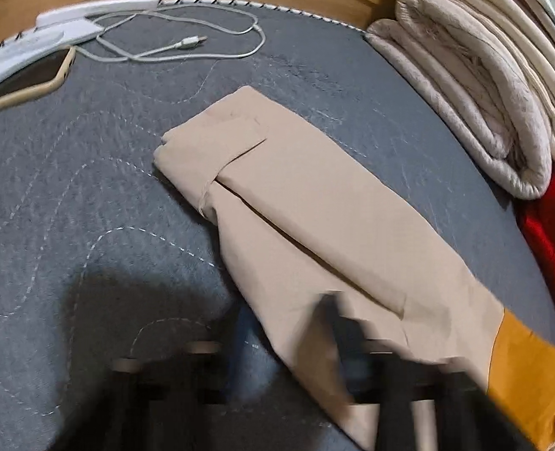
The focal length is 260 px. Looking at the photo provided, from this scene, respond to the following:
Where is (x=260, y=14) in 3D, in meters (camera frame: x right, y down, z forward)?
(-0.035, -0.369, 0.338)

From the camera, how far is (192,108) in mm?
175

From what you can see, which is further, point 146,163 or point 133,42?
point 133,42

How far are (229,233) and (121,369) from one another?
88mm

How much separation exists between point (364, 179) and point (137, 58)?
241 mm

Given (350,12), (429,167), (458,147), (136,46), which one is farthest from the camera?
(350,12)

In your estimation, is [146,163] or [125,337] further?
[146,163]

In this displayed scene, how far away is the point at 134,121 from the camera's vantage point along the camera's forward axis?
0.15 m

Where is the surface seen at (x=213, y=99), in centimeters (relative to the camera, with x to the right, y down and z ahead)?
(-5.3, -10.2, 18.7)

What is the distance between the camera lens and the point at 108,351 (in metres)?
0.09

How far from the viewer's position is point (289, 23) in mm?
356

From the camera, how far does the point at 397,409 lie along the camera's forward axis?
49mm

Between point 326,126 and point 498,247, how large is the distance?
309 mm

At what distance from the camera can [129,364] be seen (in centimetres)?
7.0

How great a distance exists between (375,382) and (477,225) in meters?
0.30

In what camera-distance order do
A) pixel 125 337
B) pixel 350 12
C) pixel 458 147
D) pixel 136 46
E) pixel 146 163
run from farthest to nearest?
pixel 350 12 → pixel 458 147 → pixel 136 46 → pixel 146 163 → pixel 125 337

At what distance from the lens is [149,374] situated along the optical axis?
0.223 feet

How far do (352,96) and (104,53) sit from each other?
0.29 m

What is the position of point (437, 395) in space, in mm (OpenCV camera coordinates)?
(51, 55, 58)

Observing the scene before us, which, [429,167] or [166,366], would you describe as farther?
[429,167]

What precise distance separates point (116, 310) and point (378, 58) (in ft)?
2.06

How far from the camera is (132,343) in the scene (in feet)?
0.31

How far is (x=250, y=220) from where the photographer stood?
14.5 centimetres
